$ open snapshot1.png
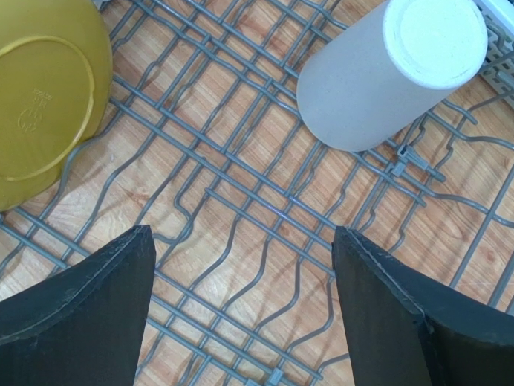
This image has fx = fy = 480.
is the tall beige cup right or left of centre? right
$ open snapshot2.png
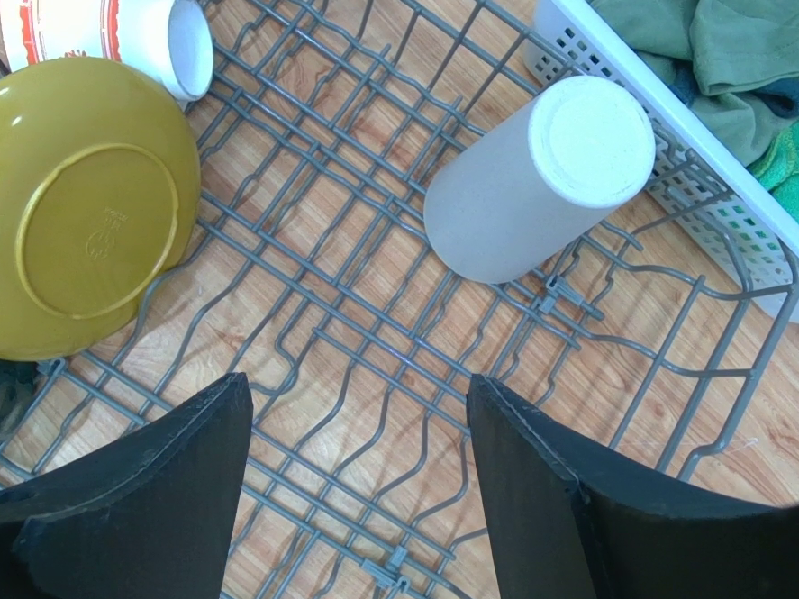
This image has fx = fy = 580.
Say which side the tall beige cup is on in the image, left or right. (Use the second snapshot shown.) right
